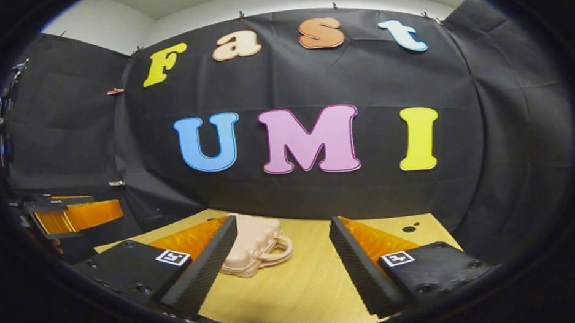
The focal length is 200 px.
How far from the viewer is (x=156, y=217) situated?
0.863 meters

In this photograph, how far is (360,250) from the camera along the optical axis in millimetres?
98

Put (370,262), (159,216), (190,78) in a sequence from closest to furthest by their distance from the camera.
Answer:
(370,262)
(190,78)
(159,216)

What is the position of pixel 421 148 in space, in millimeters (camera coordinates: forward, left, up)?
(634, -534, 48)

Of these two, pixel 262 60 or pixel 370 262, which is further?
pixel 262 60

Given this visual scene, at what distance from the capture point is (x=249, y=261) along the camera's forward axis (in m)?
0.443

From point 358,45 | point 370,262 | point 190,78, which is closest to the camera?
point 370,262

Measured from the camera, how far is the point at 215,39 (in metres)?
0.671

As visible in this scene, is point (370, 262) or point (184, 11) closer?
point (370, 262)

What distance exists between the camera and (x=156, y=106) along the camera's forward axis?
72.5cm

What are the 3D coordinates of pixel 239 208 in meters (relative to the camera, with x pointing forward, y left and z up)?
(0.844, 0.220, -0.246)

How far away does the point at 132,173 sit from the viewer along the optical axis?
0.747 metres

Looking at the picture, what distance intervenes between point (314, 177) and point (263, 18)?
0.846 metres

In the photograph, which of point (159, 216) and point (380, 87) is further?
point (159, 216)

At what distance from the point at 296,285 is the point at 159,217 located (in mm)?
866

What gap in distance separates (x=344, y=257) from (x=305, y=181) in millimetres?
635

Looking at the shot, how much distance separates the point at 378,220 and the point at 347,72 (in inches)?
28.04

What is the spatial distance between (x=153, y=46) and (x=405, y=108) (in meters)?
1.234

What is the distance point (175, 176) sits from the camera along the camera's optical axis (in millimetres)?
839

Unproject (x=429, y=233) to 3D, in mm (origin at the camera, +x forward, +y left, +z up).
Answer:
(554, -558, -334)

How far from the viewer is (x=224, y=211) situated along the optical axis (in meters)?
0.873

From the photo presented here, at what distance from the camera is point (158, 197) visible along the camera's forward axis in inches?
33.04

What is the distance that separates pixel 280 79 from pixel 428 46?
732mm
